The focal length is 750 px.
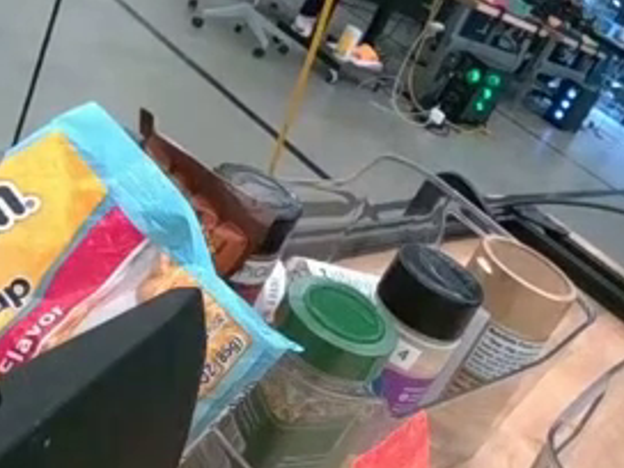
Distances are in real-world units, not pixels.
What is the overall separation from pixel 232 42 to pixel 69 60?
1.377 meters

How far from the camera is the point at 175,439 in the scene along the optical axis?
10.0 centimetres

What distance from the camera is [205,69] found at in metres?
3.531

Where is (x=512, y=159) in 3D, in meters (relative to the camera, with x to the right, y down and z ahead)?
(1.335, -0.494, 4.812)

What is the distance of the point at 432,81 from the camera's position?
479.9cm

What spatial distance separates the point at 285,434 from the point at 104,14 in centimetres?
363.5

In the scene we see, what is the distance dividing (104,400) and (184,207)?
0.143 metres

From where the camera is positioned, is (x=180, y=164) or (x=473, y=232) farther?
(x=473, y=232)

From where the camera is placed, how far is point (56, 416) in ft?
0.241

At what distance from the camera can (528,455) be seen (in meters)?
0.459

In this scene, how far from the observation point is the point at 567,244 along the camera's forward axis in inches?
32.55

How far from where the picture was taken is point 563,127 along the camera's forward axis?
5147 millimetres

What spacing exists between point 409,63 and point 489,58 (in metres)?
0.550

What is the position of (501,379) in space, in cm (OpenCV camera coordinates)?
(10.0, 7.6, 39.0)

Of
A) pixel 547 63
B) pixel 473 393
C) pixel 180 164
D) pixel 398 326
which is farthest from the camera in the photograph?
pixel 547 63

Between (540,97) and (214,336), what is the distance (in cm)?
527.2

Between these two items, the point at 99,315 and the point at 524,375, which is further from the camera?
the point at 524,375

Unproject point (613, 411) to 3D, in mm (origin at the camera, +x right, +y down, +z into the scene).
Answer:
(231, 136, 559)

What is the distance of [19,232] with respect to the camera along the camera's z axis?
0.762 feet

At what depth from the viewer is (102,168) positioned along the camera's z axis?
0.779 feet

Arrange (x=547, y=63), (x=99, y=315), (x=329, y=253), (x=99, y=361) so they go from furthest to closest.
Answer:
(x=547, y=63) > (x=329, y=253) > (x=99, y=315) > (x=99, y=361)

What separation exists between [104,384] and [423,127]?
4.562m

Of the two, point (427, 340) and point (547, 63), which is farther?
point (547, 63)
